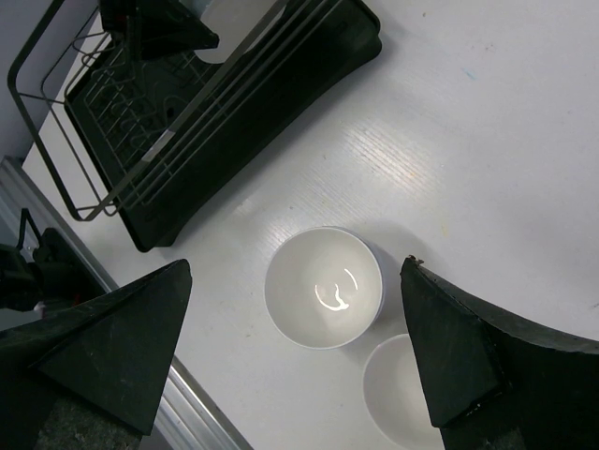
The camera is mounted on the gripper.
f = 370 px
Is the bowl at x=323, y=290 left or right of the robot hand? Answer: Right
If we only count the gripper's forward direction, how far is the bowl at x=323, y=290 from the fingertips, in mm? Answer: 140 mm
